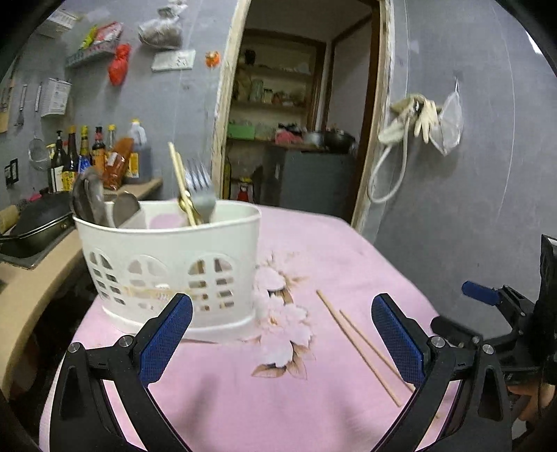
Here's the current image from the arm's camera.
dist the point at <385, 390> to the point at <302, 137>? Answer in centimetres. Reply in plain English.
Between the point at <385, 390> and the point at <302, 137>, the distance is 158.3 cm.
Give me the range from the camera to the point at <447, 329>. Answer in centimetres. Reply in plain English.
From where the picture was taken, the point at <447, 329> is about 12.3 cm away.
From where this photo was taken, how far away is the point at <433, 151>? Answer in centimetres. Reply in plain English.
The point at <433, 151> lies at roughly 66.5 cm from the camera.
Who's closer to the camera, the point at <385, 390> or the point at <302, 137>? Reply in plain English.
Between the point at <385, 390> and the point at <302, 137>, the one more in the foreground is the point at <385, 390>.
